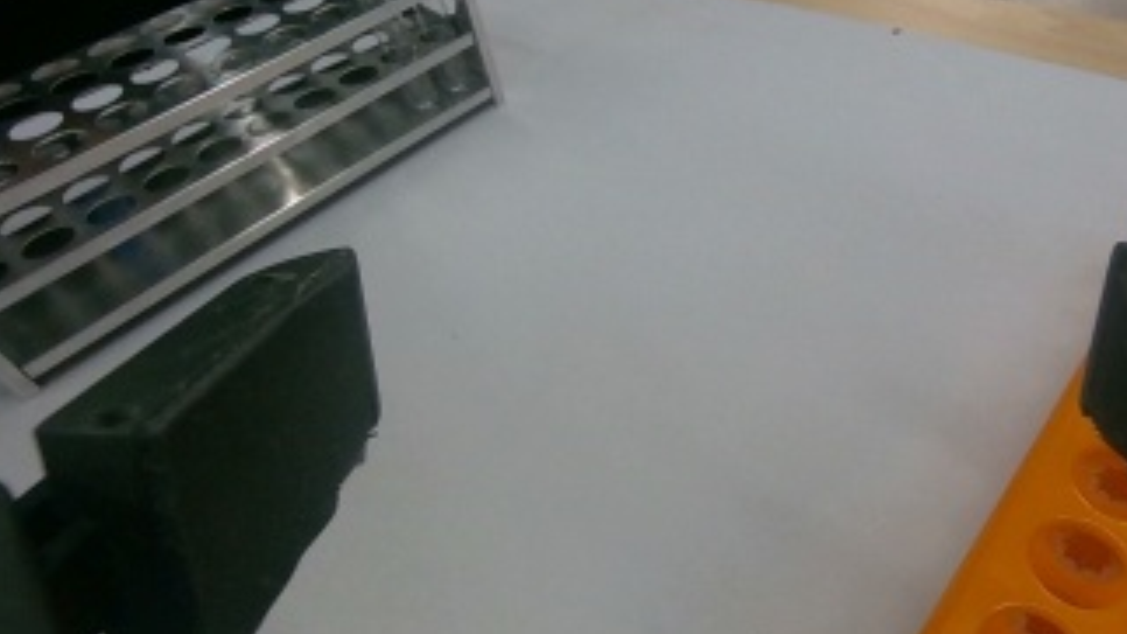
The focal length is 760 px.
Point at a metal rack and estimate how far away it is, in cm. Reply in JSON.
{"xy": [197, 152], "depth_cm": 31.5}
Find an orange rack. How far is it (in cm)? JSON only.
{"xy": [1093, 607], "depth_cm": 14.3}
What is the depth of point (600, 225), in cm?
32.0
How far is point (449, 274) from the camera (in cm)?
31.0
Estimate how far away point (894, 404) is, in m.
0.239
